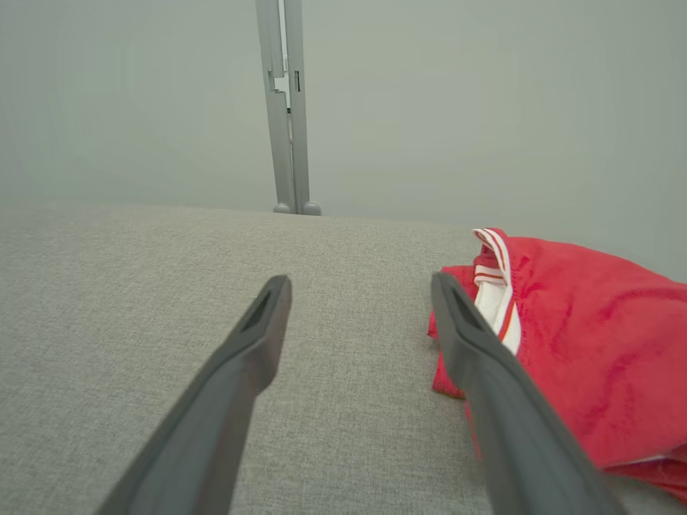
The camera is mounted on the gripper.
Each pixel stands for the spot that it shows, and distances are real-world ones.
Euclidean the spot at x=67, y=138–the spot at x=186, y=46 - 377 mm
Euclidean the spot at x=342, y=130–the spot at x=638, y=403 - 641 mm
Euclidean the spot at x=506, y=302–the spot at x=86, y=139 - 922 mm
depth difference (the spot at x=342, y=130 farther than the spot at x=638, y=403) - 538 mm
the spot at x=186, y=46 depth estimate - 648 mm
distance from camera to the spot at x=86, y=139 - 777 mm
